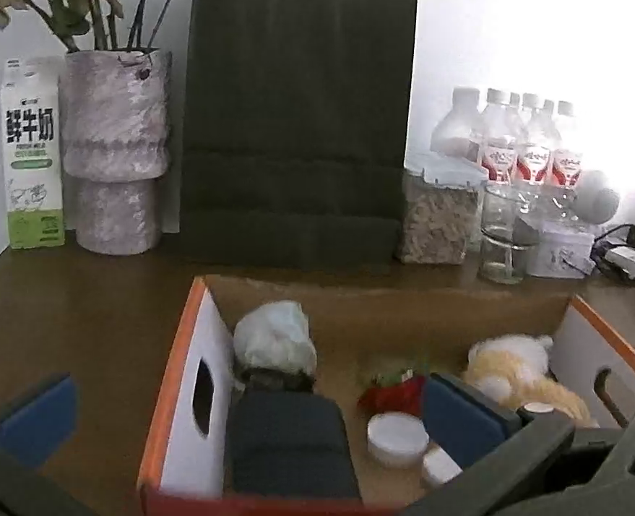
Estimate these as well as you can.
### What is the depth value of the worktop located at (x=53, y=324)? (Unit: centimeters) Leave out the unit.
46.1

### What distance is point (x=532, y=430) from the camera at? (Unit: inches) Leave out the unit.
3.5

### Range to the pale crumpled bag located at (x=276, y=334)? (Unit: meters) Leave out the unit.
0.386

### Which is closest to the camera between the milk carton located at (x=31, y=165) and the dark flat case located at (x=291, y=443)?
dark flat case

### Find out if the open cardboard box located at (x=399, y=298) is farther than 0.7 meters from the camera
nope

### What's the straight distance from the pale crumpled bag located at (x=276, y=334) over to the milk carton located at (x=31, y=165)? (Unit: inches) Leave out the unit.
15.8

